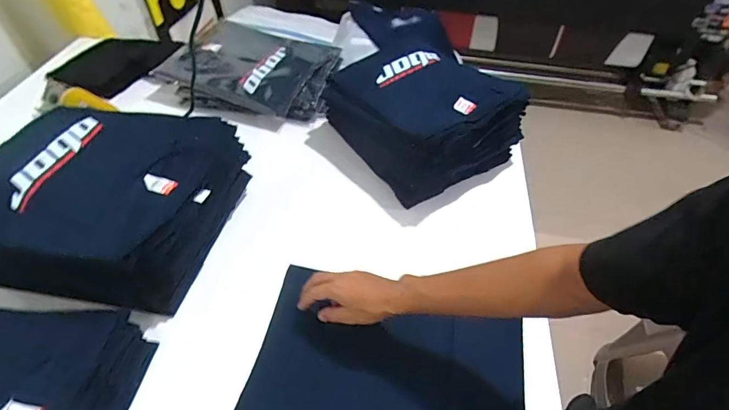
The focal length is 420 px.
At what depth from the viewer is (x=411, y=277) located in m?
0.589

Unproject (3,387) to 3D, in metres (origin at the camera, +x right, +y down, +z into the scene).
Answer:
(-0.443, 0.227, 0.544)

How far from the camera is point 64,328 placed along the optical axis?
59.8cm

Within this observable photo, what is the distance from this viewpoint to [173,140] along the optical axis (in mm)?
702

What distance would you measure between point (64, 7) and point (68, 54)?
0.177m

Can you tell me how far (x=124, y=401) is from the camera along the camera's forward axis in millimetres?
579

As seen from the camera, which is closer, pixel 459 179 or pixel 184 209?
pixel 184 209

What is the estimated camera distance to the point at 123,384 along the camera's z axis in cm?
58.6

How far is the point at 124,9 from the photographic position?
1683 mm

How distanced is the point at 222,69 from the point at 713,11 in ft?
6.698

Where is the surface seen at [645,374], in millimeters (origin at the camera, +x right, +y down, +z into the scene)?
(867, 523, 1211)

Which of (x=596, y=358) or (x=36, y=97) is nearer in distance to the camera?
(x=36, y=97)

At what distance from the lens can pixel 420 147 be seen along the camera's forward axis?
2.619 ft

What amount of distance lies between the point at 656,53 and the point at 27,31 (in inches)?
103.71

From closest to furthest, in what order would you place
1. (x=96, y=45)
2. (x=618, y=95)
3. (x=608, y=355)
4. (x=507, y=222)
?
(x=507, y=222), (x=96, y=45), (x=608, y=355), (x=618, y=95)

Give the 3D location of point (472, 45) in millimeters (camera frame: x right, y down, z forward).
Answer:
(606, -887, 2330)

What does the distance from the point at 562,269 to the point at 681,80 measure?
2447 mm

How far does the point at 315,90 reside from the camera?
1019mm

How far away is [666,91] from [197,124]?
249.8 cm

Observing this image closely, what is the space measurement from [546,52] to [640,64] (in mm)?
535

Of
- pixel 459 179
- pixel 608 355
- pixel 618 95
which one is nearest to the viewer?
pixel 459 179

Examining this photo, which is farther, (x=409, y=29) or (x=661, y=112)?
(x=661, y=112)

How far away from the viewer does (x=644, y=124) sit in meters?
2.352
